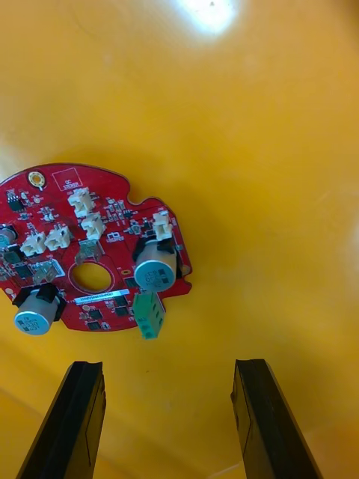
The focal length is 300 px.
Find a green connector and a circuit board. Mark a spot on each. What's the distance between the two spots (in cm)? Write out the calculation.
Green connector: at (149, 313), depth ≈ 12.7 cm
Circuit board: at (46, 223), depth ≈ 11.7 cm
Offset in the image plane ≈ 5.6 cm
Depth offset = 12.7 - 11.7 = 1.0 cm
Straight-line distance = sqrt(offset in the image plane^2 + depth offset^2) = sqrt(5.6^2 + 1.0^2) = 5.7 cm
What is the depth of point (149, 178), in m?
0.121
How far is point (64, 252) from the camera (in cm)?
12.4
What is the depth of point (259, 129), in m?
0.110
